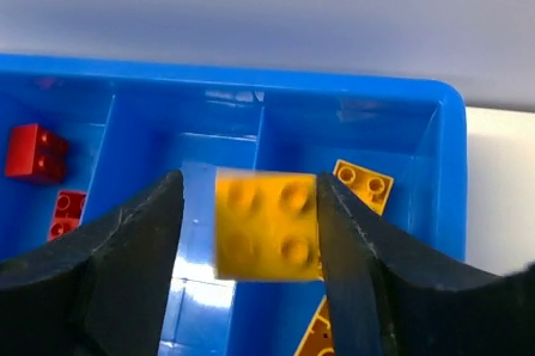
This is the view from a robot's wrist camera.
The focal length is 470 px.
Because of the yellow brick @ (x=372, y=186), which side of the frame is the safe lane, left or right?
Left.
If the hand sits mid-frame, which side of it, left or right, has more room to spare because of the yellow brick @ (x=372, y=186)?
Left.
